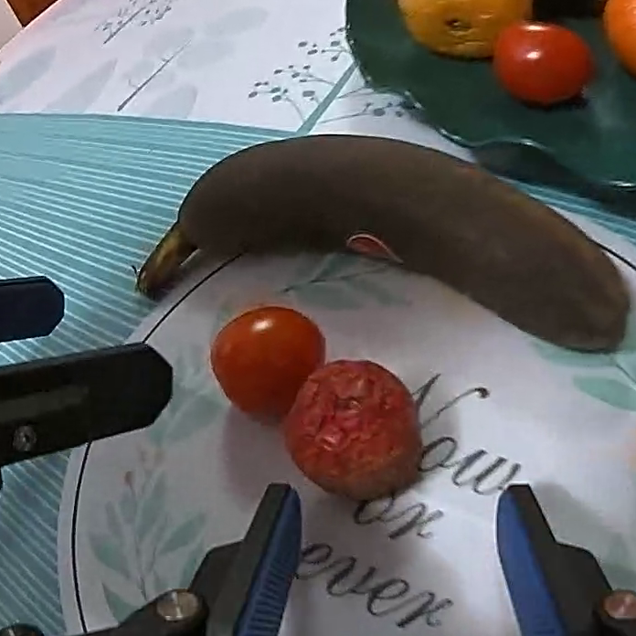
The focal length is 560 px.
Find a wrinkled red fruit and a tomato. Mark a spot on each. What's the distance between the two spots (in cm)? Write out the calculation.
Wrinkled red fruit: at (352, 431), depth ≈ 11.9 cm
Tomato: at (266, 353), depth ≈ 13.5 cm
Offset across the image ≈ 2.8 cm
Depth offset = 13.5 - 11.9 = 1.6 cm
Straight-line distance = sqrt(offset across the image^2 + depth offset^2) = sqrt(2.8^2 + 1.6^2) = 3.2 cm
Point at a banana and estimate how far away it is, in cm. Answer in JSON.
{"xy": [413, 204], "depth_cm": 14.5}
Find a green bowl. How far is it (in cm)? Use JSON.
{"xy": [596, 143], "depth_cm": 17.2}
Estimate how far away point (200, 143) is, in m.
0.220
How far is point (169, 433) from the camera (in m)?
0.154
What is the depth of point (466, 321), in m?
0.156
